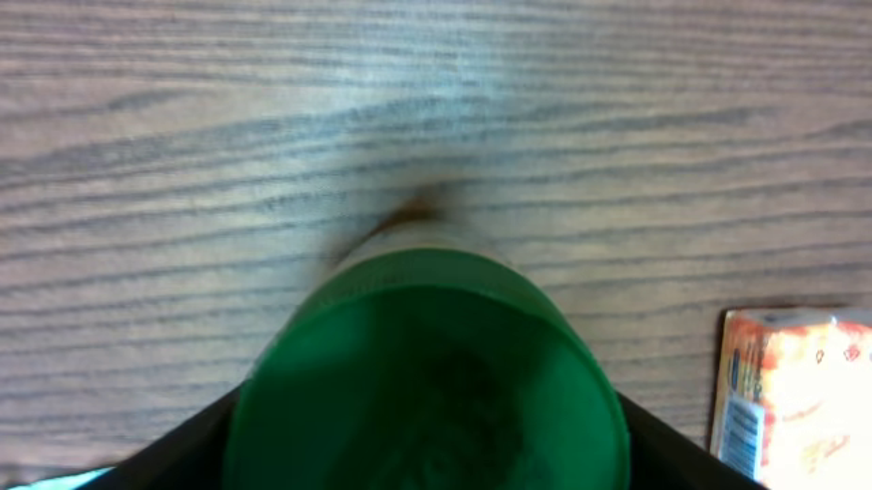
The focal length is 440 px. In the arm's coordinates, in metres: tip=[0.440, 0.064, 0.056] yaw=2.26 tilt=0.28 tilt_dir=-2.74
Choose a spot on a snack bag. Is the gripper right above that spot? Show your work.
Snack bag: pixel (792, 434)
Spot straight below the gripper: (418, 317)
Gap right in the picture ~ 0.120 m
Gap up in the picture ~ -0.033 m
Picture right, in the arm's axes = (cos(yaw), sin(yaw)) = (cos(2.26), sin(2.26)) = (-0.636, 0.772)
Picture up, in the arm's axes = (-sin(yaw), cos(yaw)) = (-0.772, -0.636)
Move = gap right * picture right + gap up * picture up = 0.120 * (-0.636, 0.772) + (-0.033) * (-0.772, -0.636) = (-0.051, 0.114) m
New position = tip + move = (0.440, 0.064) + (-0.051, 0.114) = (0.389, 0.178) m
Distance to move = sqrt((-0.051)**2 + 0.114**2) = 0.125 m
Lined up (within 0.02 m)? 0.125 >= 0.02, so no
